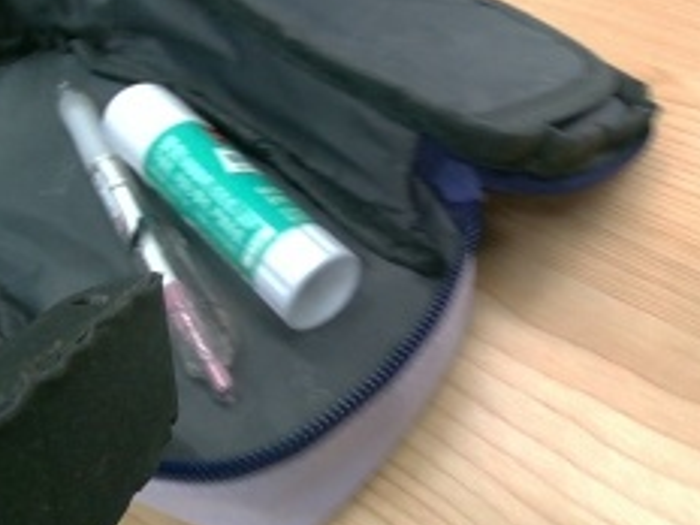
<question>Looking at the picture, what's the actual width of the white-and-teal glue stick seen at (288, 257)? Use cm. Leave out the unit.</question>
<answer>2</answer>
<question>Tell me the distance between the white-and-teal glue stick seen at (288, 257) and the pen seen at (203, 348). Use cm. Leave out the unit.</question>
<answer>4</answer>
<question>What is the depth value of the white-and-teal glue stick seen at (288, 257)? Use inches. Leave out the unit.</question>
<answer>7</answer>
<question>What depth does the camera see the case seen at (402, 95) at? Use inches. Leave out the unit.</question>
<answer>7</answer>
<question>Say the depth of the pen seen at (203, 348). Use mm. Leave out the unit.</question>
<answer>178</answer>
